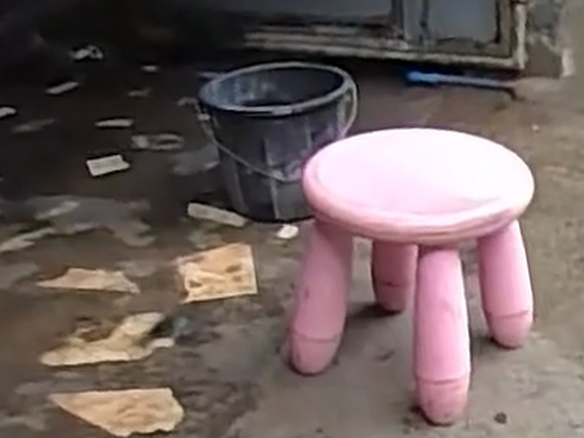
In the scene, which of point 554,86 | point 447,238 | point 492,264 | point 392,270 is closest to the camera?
point 447,238

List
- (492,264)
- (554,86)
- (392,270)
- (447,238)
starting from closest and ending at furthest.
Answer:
(447,238), (492,264), (392,270), (554,86)

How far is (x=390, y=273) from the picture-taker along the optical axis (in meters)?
1.445

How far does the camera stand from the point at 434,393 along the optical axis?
4.022ft

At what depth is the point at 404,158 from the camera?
1275 mm

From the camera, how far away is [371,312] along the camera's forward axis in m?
1.486

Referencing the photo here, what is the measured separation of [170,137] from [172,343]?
858mm

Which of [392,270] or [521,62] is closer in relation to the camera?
[392,270]

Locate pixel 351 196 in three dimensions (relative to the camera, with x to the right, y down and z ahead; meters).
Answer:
(0.070, -0.026, 1.175)

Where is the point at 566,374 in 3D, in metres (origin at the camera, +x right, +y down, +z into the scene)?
(0.375, 0.212, 1.328)

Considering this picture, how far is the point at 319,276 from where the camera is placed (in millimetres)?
1340

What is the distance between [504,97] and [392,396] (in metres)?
1.196

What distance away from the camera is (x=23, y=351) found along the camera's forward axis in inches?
58.65

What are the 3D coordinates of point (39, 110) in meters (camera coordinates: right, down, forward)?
(-0.592, -0.255, 2.484)

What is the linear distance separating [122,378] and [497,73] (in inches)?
52.87

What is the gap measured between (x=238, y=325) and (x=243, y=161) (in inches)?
13.75

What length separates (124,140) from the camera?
226.1 cm

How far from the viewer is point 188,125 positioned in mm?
2286

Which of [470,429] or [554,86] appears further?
[554,86]

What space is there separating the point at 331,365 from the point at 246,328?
0.562 ft

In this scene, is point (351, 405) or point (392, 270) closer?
point (351, 405)

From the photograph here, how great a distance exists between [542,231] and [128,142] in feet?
3.182

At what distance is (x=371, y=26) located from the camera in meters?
2.420
